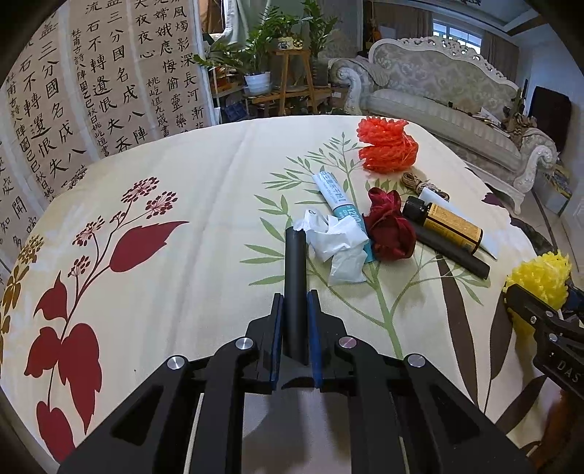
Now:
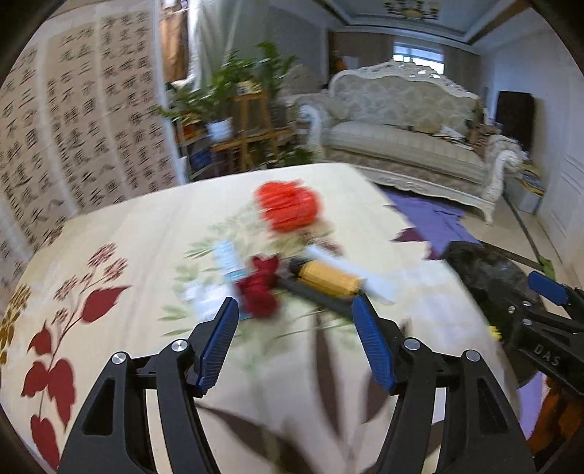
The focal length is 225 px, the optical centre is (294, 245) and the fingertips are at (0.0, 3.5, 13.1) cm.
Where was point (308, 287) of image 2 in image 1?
[432, 231]
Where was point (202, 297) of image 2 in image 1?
[323, 228]
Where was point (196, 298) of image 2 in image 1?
[314, 228]
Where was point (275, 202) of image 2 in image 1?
[378, 138]
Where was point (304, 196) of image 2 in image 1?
[408, 139]
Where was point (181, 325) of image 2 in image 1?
[279, 271]
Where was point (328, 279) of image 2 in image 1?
[453, 225]
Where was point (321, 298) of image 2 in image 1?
[444, 245]
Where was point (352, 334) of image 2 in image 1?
[474, 285]
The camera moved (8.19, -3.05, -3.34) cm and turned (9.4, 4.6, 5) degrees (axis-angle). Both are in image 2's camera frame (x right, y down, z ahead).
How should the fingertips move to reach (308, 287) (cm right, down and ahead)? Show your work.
Match in image 1: (432, 231)
Lens distortion: too large to triangulate
Estimated depth ≈ 19.1 cm
Right of the camera = (x - centre x) × depth / focal length = (308 - 294) × 19.1 / 225 = 1.2 cm
Down from the camera = (y - centre y) × depth / focal length = (287 - 245) × 19.1 / 225 = 3.6 cm
From the fingertips = (right, down, depth) - fingertips = (1.2, 3.6, 19.1) - (0.0, 3.5, 13.1) = (1.2, 0.1, 6.0) cm
Between the fingers? no
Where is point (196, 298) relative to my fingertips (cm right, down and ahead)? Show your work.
Match in image 1: (314, 228)
Lens distortion: too large to triangulate
Estimated depth ≈ 16.6 cm
Right of the camera ≈ -8.0 cm
Down from the camera ≈ 4.3 cm
From the fingertips = (right, down, depth) - fingertips = (-8.0, 4.3, 16.6) - (0.0, 3.5, 13.1) = (-8.0, 0.8, 3.5) cm
Between the fingers? no
